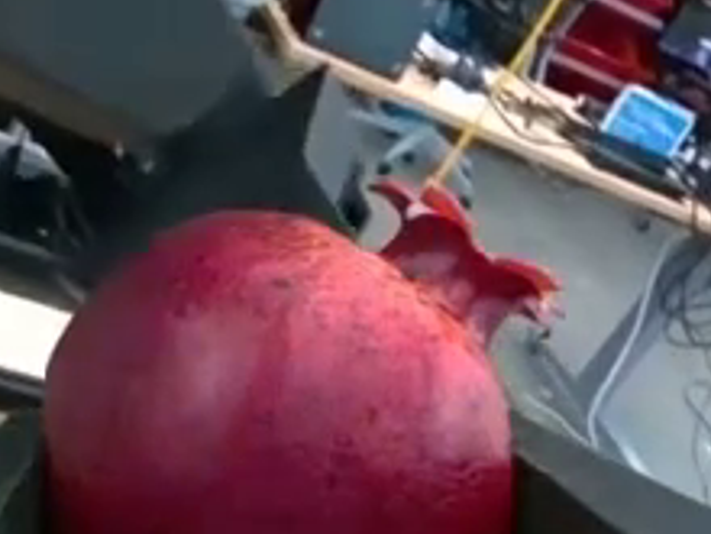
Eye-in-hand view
the dark-red pomegranate seen at [279, 461]/the surface at [683, 114] closer to camera: The dark-red pomegranate seen at [279, 461].
camera-nearest of the surface at [673, 532] and the surface at [483, 63]: The surface at [673, 532].
the surface at [605, 66]–the dark-red pomegranate seen at [279, 461] distance: 540 cm.
